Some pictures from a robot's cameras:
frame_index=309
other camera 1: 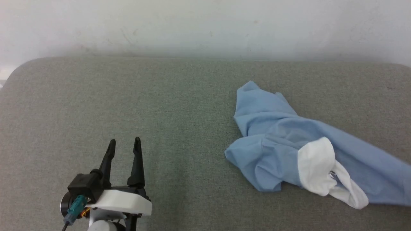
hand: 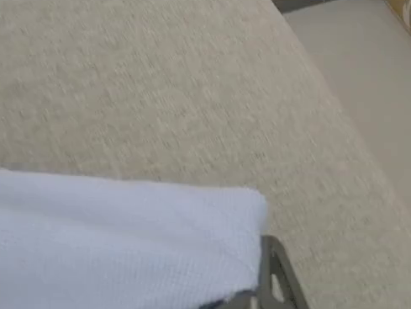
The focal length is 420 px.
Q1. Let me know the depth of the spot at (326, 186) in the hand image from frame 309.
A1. Approx. 20.9 cm.

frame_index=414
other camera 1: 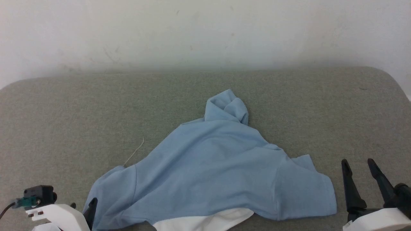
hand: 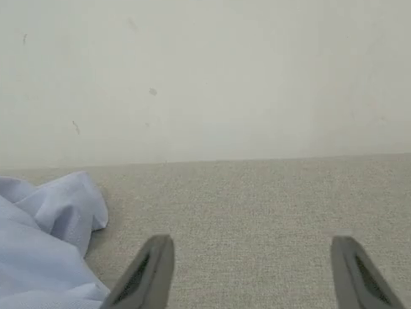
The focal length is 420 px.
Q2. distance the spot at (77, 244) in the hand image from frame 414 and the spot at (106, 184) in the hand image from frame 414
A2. Approx. 12.1 cm.

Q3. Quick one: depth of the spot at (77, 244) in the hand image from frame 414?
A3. Approx. 33.3 cm.

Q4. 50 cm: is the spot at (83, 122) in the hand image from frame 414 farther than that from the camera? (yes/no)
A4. Yes.

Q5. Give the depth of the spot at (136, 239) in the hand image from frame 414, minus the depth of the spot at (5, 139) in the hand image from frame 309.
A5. 13.7 cm.

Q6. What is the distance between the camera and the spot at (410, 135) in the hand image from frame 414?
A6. Approx. 57.4 cm.

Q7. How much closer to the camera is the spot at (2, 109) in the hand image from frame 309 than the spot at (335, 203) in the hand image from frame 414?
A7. 15.3 cm.

